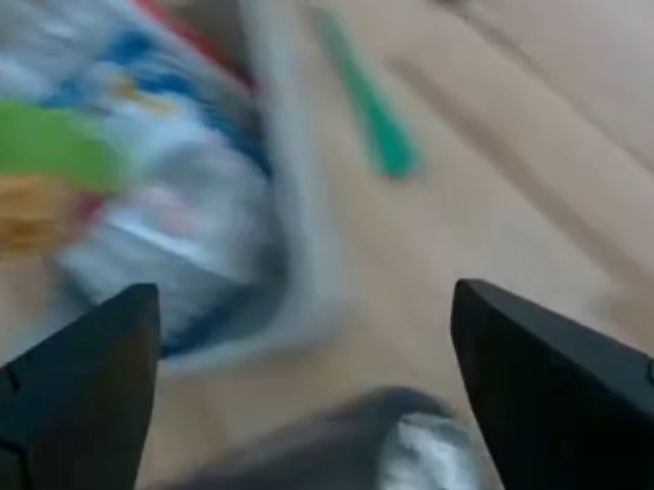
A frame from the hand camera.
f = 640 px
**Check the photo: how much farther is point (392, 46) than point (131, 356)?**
Just about 25.0 cm.

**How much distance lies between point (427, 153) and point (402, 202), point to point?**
Roughly 2.7 cm.

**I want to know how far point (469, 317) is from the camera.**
About 11.4 cm from the camera.

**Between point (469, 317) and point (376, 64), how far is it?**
The distance is about 24.7 cm.

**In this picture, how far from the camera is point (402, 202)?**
About 31.6 cm.

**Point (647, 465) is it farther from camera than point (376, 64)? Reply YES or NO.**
NO

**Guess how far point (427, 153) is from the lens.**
I'd estimate 31.8 cm.

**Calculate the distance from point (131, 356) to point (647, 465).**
It's about 6.2 cm.

